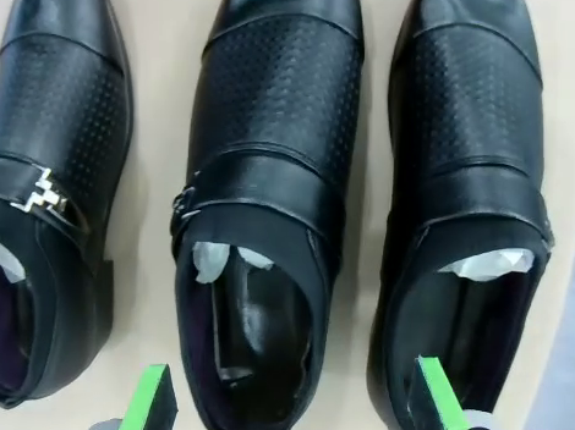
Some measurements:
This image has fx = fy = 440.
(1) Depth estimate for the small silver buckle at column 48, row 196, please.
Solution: It's about 19.2 cm away.
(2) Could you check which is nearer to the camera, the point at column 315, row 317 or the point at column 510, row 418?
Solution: The closer one is the point at column 315, row 317.
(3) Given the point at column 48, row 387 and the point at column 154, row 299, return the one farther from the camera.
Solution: The point at column 154, row 299 is more distant.
